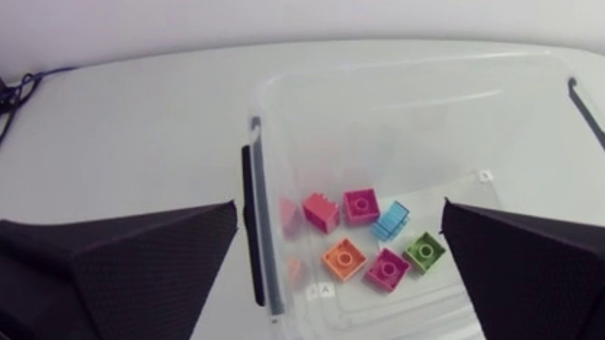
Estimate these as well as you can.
<question>The surface at column 243, row 125 is how far from the camera?</question>
<answer>Approx. 424 millimetres</answer>
<question>Of the two, the surface at column 217, row 98 and the surface at column 400, row 186, which one is farther back?</question>
<answer>The surface at column 217, row 98</answer>
<question>Tell me how far into the scene the surface at column 70, row 21 sits, measured from the camera.</question>
<answer>Approx. 431 millimetres</answer>
<question>I'd like the distance from the camera to the surface at column 464, row 6.</question>
<answer>Approx. 444 millimetres</answer>
<question>What's the camera's distance to the surface at column 130, row 169?</question>
<answer>Approx. 398 millimetres</answer>
<question>Can you estimate how far the surface at column 217, row 98 is from the surface at column 70, row 21?</question>
<answer>Approx. 328 millimetres</answer>
